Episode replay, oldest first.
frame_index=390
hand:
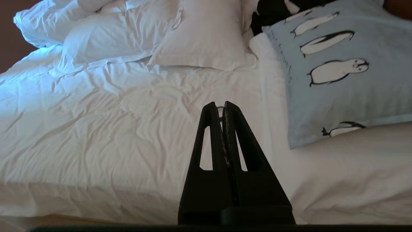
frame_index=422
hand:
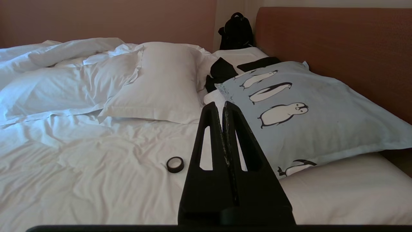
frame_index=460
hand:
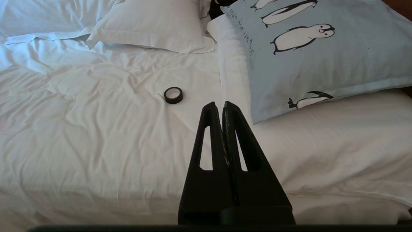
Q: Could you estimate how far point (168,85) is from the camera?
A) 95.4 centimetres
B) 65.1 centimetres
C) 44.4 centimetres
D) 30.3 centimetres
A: B)
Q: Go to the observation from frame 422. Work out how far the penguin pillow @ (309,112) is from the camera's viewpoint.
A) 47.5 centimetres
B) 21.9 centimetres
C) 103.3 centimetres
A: A)
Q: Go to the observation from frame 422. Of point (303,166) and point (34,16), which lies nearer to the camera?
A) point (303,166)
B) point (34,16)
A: A)
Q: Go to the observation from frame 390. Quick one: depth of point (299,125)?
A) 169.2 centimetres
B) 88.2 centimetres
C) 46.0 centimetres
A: C)
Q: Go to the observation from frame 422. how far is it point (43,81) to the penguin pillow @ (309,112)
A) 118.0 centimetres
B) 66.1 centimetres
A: A)
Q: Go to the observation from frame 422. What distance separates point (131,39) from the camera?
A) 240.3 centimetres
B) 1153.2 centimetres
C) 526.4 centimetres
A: A)
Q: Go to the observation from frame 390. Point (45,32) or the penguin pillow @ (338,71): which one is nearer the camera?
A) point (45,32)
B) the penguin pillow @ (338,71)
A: B)
